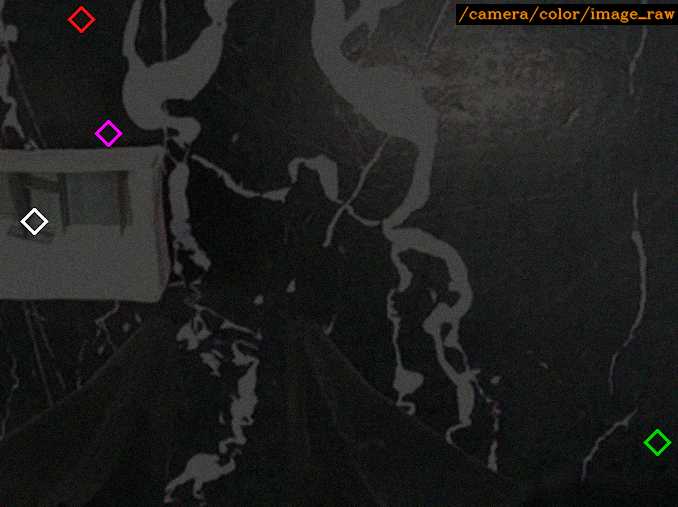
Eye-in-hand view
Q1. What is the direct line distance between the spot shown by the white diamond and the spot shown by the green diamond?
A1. In the real scene, the spot shown by the white diamond and the spot shown by the green diamond are separated by 16.5 cm, point to point.

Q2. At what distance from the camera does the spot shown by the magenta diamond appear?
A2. In camera coordinates, the spot shown by the magenta diamond has a depth of 16.9 cm.

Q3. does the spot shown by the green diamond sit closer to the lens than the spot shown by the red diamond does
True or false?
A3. False.

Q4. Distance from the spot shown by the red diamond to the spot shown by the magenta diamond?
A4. The spot shown by the red diamond lies at a distance from the spot shown by the magenta diamond of about 2.4 cm.

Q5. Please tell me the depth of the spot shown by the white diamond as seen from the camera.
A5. From where the picture was taken, the spot shown by the white diamond is about 16.9 cm away.

